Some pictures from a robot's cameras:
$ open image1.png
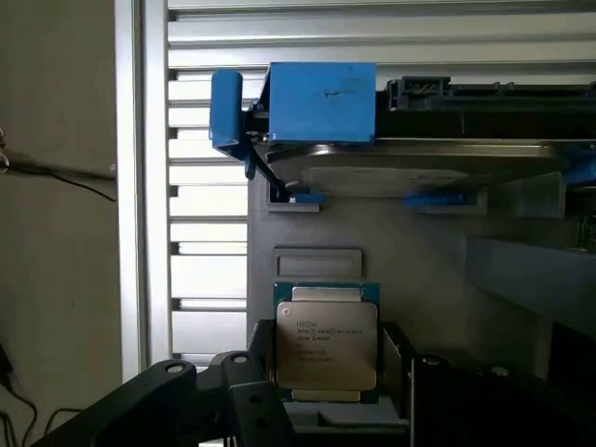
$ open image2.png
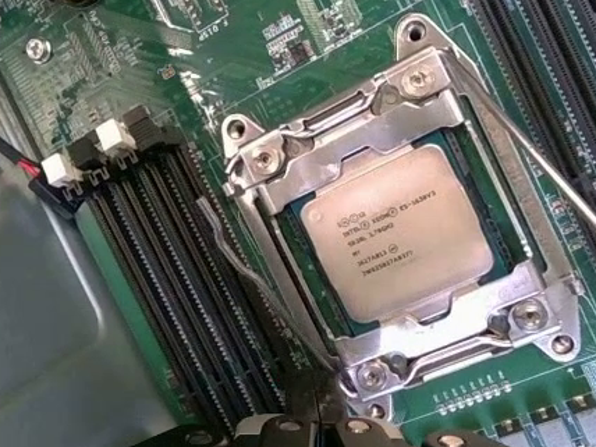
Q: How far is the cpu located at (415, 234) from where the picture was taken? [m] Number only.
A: 0.149
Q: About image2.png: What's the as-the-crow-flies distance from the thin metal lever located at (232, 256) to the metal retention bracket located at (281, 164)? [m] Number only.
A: 0.032
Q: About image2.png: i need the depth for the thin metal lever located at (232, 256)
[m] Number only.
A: 0.165
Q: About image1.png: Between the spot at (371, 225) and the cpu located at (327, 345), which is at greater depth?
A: spot at (371, 225)
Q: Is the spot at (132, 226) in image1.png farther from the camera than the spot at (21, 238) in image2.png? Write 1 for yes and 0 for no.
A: 1
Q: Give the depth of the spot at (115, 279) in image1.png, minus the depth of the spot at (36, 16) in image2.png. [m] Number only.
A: 0.935
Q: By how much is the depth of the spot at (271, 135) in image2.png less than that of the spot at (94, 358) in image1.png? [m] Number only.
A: 0.971
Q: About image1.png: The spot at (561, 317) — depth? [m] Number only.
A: 0.145
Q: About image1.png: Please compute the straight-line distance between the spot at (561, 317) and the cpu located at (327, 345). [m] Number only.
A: 0.095
